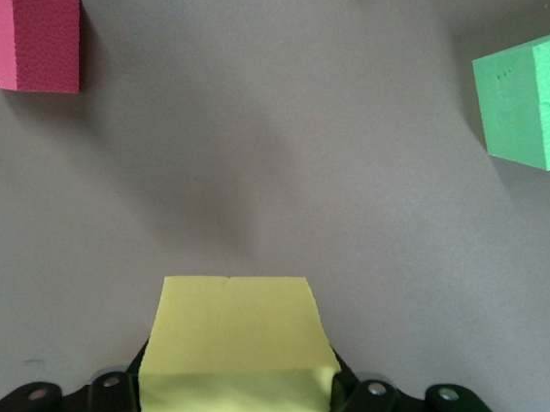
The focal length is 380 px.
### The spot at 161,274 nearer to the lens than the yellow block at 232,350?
no

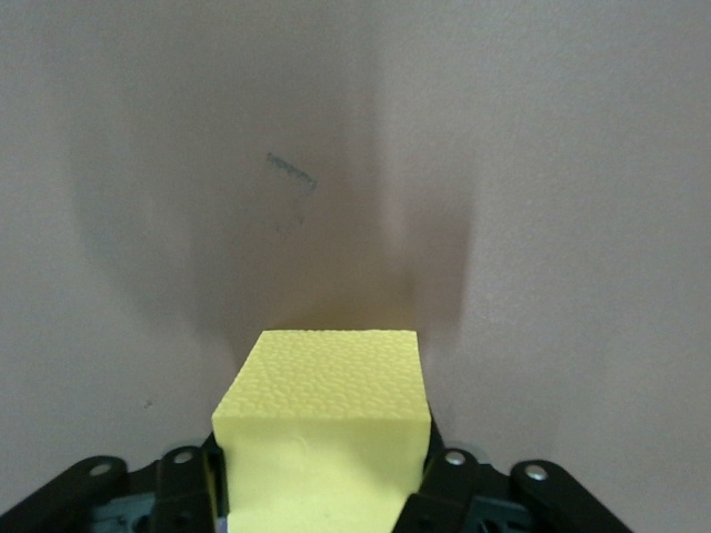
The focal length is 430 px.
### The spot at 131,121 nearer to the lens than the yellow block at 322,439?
no

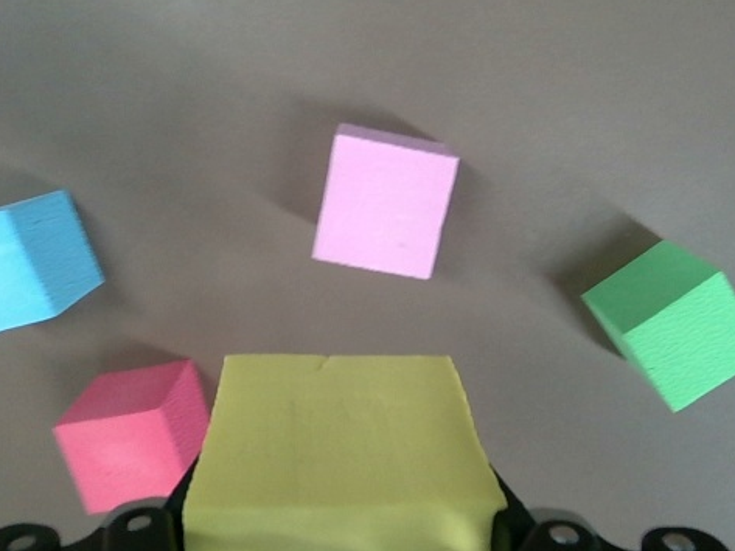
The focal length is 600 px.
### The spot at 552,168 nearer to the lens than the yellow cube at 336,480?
no

